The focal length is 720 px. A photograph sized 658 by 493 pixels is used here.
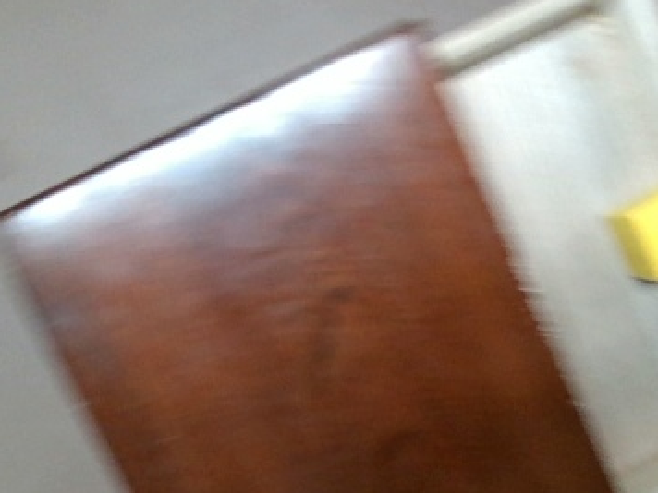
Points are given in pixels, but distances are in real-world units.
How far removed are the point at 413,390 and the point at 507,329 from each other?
0.062 meters

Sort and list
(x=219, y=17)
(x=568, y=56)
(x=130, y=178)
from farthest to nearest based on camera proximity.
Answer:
(x=219, y=17) > (x=568, y=56) > (x=130, y=178)

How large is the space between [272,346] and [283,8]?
316 mm

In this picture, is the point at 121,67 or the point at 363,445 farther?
the point at 121,67

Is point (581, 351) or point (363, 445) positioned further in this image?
point (581, 351)

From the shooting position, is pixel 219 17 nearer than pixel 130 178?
No

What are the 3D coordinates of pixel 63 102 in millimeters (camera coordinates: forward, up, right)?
(592, 116, -215)

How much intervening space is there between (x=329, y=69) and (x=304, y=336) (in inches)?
5.66

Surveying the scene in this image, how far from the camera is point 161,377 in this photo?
39.2 cm

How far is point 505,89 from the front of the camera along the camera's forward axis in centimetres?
47.3

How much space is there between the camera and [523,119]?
1.560ft

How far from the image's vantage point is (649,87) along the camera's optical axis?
1.514 ft

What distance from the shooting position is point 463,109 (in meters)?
0.472

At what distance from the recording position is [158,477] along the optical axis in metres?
0.395

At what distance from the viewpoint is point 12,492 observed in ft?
1.997

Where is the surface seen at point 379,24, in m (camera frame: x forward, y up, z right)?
(0.591, 0.178, 0.041)

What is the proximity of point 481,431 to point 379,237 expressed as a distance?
4.85 inches

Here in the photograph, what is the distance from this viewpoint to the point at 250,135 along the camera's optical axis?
38.6 centimetres

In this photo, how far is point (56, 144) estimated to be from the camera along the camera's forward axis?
1.949 ft

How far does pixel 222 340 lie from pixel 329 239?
81 millimetres

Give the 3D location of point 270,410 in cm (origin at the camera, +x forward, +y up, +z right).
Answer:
(39.3, -9.2, -3.2)

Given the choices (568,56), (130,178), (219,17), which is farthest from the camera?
(219,17)
